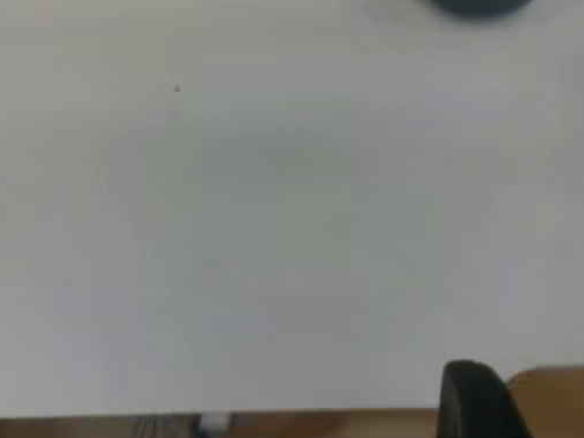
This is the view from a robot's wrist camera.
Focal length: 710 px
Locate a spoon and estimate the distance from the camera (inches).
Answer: Spoon not found
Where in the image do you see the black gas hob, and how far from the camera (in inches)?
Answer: Black gas hob not visible
